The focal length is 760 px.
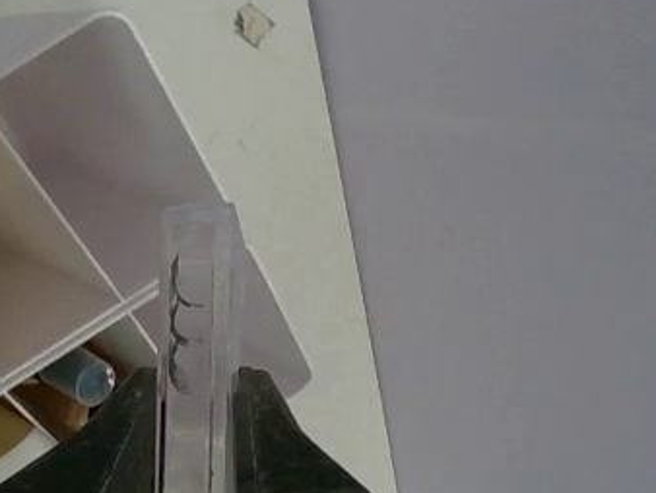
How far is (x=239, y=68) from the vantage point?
1.493 ft

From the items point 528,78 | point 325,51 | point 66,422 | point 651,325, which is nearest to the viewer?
point 66,422

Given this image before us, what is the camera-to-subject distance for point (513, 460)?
607 mm

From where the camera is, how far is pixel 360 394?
0.64 meters

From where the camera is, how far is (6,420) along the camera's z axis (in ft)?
0.89

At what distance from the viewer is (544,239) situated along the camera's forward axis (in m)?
0.48

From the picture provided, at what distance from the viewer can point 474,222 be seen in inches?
19.94

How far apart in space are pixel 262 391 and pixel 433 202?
40.8cm

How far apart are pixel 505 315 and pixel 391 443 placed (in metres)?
0.22

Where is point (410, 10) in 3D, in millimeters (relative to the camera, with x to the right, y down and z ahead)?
(46, -134, 453)

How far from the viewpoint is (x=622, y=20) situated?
38.6 cm

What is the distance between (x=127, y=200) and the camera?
0.30 metres

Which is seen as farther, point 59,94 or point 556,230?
point 556,230

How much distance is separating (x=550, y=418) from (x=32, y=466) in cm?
51.5

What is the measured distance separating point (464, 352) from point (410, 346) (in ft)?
0.17

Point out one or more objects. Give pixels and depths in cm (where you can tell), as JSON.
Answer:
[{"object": "clear packet", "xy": [200, 274]}, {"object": "bottle", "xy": [78, 383], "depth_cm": 29.0}, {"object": "box", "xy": [78, 140], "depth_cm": 30.3}]

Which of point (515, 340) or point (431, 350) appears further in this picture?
point (431, 350)

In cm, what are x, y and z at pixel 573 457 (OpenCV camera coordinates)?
(17.4, 15.1, 56.2)
